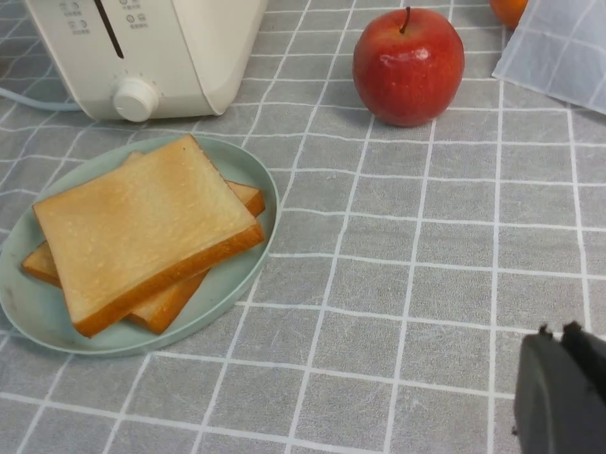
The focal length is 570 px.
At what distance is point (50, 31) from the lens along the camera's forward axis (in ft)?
1.383

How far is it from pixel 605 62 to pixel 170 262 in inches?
13.10

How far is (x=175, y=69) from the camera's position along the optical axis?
1.408 ft

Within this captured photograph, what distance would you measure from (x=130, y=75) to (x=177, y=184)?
111 millimetres

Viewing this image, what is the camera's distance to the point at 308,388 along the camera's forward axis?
0.307m

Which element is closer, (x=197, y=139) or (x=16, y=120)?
(x=197, y=139)

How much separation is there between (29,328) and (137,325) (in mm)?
65

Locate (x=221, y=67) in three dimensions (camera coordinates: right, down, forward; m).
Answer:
(-0.061, -0.122, 0.442)

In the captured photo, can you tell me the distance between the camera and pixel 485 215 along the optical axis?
36.6 centimetres

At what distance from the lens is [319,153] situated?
434mm

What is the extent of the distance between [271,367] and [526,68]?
309 millimetres

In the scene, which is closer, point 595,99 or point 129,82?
point 595,99

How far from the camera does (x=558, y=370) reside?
0.302 ft

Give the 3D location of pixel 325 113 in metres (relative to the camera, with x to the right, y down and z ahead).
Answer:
(0.018, -0.092, 0.468)

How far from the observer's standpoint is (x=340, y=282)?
0.350 m

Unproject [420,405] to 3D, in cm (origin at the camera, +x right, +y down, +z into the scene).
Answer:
(6.0, 9.1, 28.9)

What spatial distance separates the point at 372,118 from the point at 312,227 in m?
0.123

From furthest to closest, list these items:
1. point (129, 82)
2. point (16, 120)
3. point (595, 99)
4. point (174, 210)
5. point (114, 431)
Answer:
1. point (16, 120)
2. point (129, 82)
3. point (595, 99)
4. point (174, 210)
5. point (114, 431)

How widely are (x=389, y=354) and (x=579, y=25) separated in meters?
0.292

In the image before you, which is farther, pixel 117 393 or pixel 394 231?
pixel 394 231

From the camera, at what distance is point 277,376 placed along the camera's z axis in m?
0.315

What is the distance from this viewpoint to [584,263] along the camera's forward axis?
326 millimetres

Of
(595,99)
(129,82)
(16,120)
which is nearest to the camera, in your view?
(595,99)
